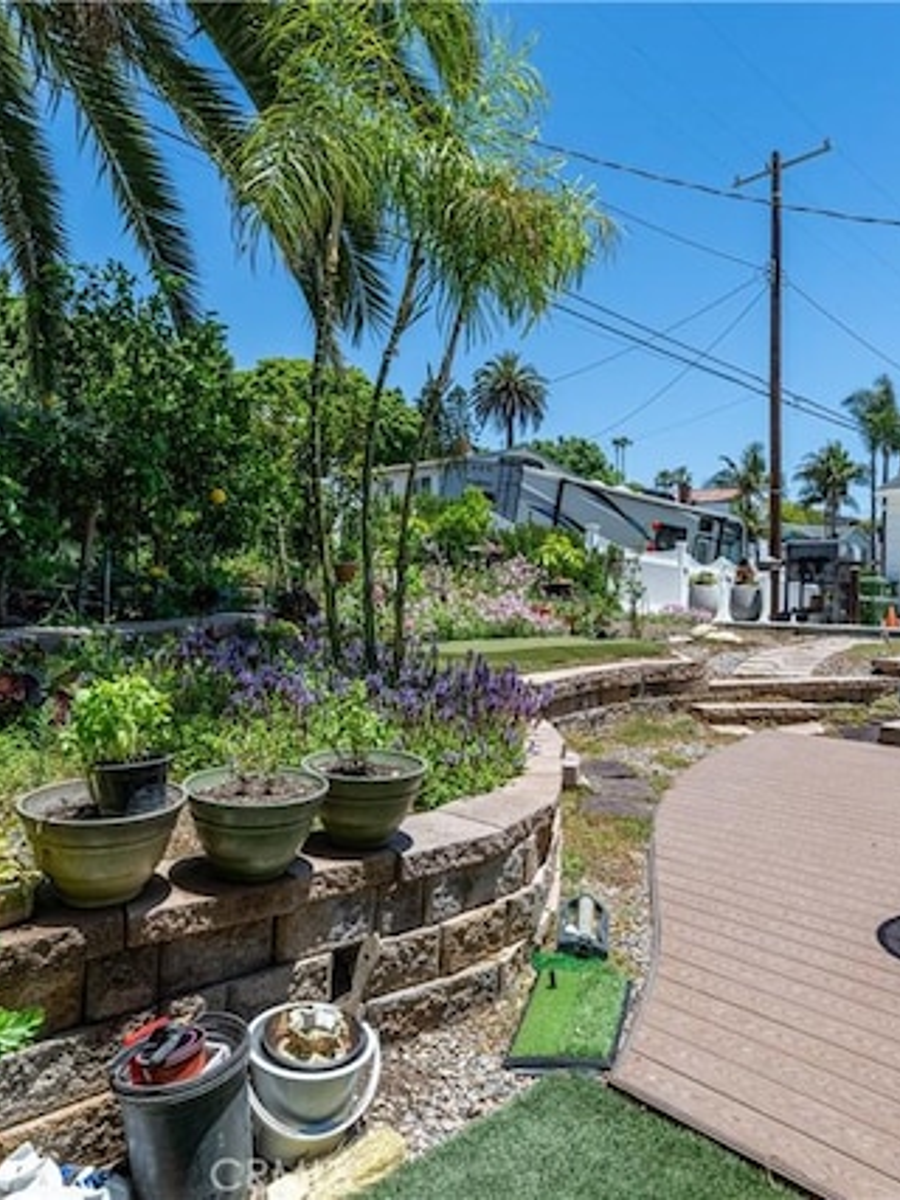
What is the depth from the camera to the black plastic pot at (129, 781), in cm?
207.6
